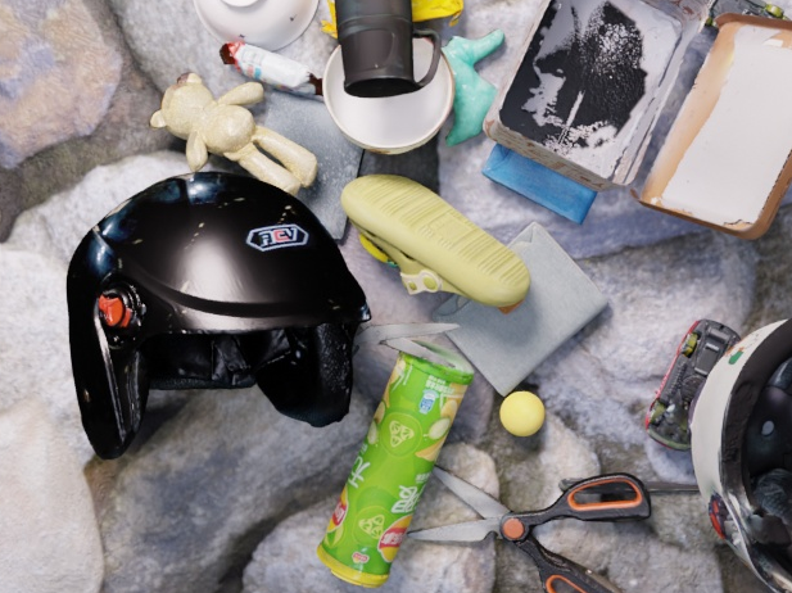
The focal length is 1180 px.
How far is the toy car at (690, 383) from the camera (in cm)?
105.3
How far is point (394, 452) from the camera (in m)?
1.028
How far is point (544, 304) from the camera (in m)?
1.046
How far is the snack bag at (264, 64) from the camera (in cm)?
105.7
